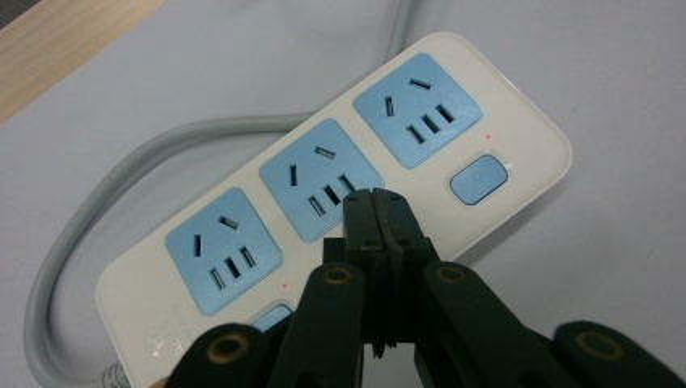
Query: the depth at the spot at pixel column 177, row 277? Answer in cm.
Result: ~12.2 cm.
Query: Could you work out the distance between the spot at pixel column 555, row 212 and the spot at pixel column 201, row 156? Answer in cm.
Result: ~15.6 cm.
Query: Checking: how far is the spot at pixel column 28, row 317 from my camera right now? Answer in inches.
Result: ~5.9 in.
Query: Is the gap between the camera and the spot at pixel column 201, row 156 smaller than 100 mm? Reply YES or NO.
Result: NO.
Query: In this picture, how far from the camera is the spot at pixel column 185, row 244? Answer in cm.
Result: ~12.4 cm.
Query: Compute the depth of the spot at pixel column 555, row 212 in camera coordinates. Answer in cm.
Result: ~13.8 cm.
